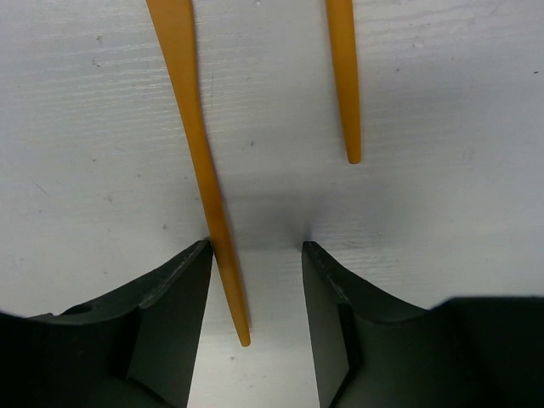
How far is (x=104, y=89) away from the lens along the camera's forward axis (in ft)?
0.38

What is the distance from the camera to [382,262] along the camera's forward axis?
15.7 cm

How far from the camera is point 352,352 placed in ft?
0.21

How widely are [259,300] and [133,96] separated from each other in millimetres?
107

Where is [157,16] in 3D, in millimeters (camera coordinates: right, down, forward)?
(-36, -62, 107)

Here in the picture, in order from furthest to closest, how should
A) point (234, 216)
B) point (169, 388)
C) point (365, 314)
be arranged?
point (234, 216) → point (169, 388) → point (365, 314)

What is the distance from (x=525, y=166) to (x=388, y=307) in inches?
4.31

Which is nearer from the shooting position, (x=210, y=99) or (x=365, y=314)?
(x=365, y=314)

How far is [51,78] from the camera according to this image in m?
0.12

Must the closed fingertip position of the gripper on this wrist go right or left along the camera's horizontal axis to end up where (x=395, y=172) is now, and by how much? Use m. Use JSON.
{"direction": "right", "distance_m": 0.058}

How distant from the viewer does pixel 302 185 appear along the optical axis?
13.7 centimetres

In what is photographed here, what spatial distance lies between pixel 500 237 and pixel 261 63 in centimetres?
13.3

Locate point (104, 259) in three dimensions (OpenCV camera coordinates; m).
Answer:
(-0.075, 0.023, 0.151)

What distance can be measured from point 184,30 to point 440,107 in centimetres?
9.6

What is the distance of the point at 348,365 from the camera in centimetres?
6.5

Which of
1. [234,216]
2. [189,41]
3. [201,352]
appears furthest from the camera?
[201,352]

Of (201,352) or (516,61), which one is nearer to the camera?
(516,61)

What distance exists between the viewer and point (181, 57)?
11.2 centimetres

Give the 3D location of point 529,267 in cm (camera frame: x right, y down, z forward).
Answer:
(12.8, 2.9, 16.2)

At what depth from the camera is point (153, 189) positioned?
136mm

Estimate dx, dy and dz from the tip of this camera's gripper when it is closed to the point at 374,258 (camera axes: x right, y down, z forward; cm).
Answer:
(5.5, 0.6, 0.6)

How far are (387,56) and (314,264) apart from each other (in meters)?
0.08

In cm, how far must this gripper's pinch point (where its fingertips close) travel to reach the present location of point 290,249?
1.6

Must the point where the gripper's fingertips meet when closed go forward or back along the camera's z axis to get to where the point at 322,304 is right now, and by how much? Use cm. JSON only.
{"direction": "back", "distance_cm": 5.4}

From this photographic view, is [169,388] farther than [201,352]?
No

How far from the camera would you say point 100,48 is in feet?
0.36

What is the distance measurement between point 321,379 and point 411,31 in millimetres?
117
